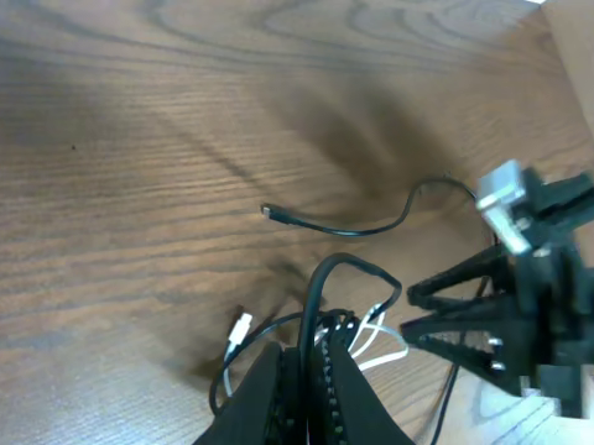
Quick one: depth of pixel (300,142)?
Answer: From the lens, pixel (300,142) is about 394mm away.
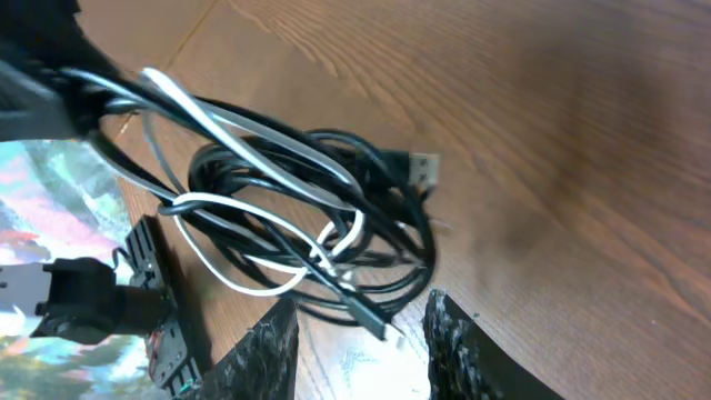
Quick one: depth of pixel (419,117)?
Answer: From the lens, pixel (419,117) is about 406mm away.
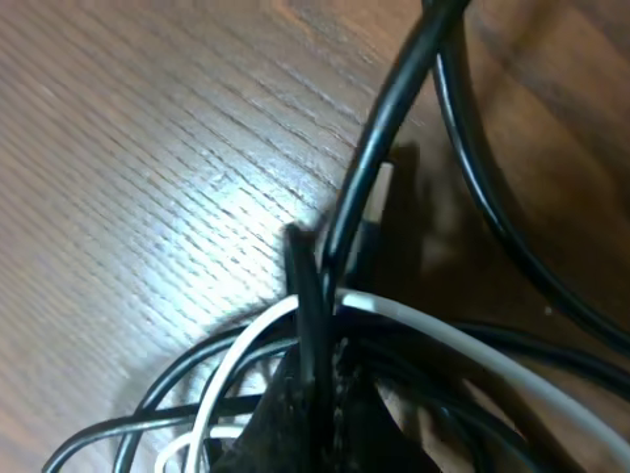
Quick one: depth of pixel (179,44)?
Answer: From the lens, pixel (179,44) is about 104mm away.
